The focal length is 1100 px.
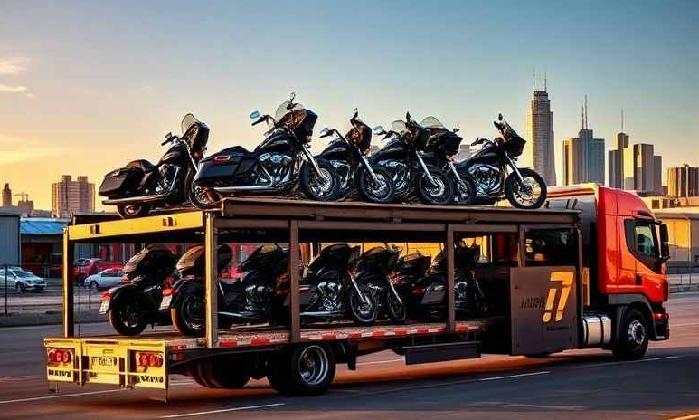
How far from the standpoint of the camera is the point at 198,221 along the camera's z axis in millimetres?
13055

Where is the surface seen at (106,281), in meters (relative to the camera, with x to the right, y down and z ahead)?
(-11.02, 3.22, 49.70)

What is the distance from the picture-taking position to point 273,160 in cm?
1506

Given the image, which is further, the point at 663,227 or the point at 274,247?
the point at 663,227

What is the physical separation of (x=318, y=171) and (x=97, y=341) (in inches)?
162

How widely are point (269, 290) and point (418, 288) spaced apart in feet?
10.1

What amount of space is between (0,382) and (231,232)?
430 cm

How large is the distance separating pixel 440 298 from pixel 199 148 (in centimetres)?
427

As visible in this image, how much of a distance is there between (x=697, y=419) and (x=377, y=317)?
5.58 metres

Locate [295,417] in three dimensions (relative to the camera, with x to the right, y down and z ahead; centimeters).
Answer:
(-60, 231, 1223)

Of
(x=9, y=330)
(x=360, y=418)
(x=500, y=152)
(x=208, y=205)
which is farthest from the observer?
(x=9, y=330)

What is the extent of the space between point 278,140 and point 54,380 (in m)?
4.40

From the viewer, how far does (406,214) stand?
607 inches

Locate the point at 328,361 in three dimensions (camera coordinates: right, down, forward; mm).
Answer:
(-274, 1993, 14454)

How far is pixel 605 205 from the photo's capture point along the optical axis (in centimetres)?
1864

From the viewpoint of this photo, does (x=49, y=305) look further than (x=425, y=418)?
Yes

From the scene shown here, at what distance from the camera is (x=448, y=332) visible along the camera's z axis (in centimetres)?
1599

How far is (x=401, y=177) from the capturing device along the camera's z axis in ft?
57.2

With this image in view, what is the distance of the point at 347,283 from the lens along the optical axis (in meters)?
15.7

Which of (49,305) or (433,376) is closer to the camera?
(433,376)

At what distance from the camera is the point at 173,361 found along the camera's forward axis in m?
12.7

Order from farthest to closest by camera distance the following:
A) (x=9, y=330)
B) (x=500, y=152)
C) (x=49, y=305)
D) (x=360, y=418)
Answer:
(x=49, y=305) → (x=9, y=330) → (x=500, y=152) → (x=360, y=418)

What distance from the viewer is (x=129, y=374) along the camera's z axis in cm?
1294
